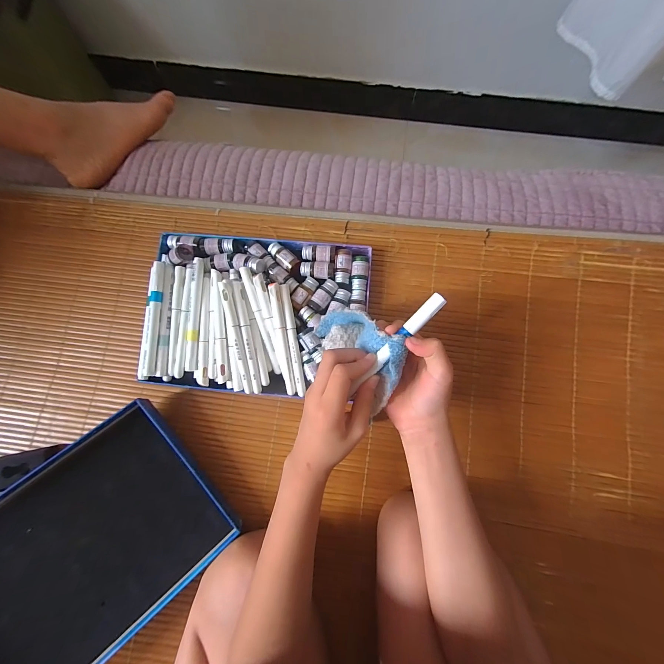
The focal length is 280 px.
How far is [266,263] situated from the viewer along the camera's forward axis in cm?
35.5

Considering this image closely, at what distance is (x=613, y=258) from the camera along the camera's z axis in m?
0.355

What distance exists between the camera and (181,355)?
1.143ft

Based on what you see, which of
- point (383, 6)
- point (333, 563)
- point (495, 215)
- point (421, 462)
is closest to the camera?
point (421, 462)

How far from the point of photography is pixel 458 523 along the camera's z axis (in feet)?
0.769

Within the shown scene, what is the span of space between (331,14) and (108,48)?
629mm

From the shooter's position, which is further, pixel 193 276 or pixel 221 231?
pixel 221 231

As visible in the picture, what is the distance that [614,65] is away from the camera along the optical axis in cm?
46.7

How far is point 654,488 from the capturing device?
12.66 inches

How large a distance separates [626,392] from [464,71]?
0.923 m

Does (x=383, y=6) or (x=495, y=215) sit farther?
(x=383, y=6)

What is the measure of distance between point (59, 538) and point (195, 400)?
190 mm

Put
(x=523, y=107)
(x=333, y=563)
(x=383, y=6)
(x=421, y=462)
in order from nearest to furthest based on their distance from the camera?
(x=421, y=462)
(x=333, y=563)
(x=383, y=6)
(x=523, y=107)

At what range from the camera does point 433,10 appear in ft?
2.353

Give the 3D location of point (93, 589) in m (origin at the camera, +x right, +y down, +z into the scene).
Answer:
(-0.257, 0.278, 0.307)

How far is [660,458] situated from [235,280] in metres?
0.536

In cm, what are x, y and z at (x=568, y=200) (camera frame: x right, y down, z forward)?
(30.9, -17.2, 37.1)

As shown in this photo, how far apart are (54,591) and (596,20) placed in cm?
109.0

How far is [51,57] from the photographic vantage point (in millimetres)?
708

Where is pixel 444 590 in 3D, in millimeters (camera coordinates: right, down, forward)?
(91, 210, 231)

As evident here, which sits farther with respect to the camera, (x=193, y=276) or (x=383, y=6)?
(x=383, y=6)

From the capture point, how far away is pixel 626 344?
34.7cm

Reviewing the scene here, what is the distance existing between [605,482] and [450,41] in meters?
1.036
